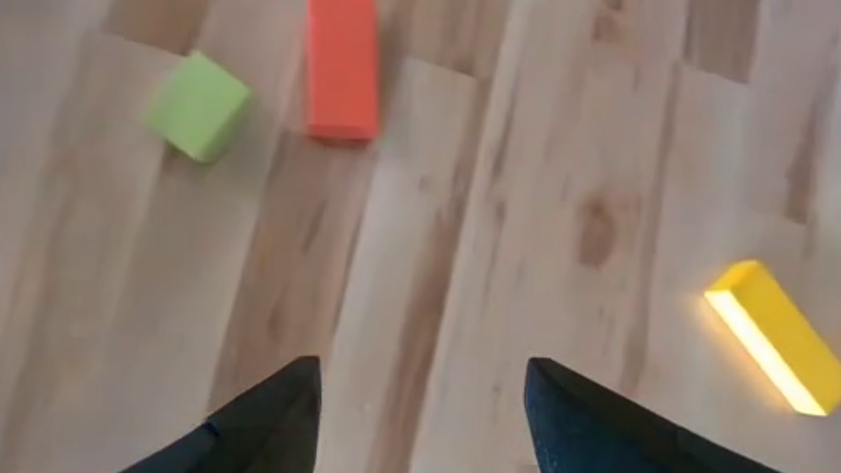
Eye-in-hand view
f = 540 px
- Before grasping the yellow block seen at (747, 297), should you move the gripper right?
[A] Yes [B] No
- A
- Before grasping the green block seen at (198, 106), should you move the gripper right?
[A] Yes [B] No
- B
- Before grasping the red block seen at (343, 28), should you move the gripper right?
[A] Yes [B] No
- B
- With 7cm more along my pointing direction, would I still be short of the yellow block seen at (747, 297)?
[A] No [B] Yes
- B
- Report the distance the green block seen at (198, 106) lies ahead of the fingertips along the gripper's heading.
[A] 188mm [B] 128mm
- B
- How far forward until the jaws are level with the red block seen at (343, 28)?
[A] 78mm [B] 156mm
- B
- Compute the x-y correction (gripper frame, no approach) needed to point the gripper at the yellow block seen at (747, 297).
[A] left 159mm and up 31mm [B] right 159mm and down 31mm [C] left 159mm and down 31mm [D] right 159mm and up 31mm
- B
